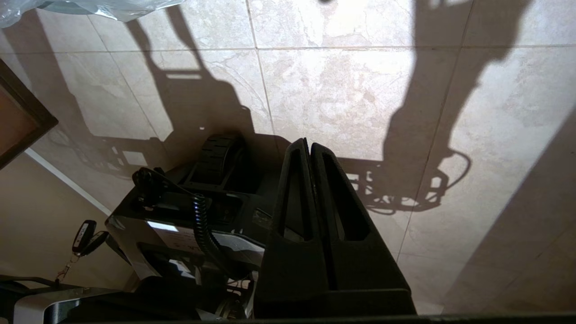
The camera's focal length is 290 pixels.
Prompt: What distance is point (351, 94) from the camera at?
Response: 497 mm

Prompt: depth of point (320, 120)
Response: 554 mm

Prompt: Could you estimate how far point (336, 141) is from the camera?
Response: 581 mm

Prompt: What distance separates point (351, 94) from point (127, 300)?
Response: 474 mm

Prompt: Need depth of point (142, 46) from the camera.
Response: 529 mm

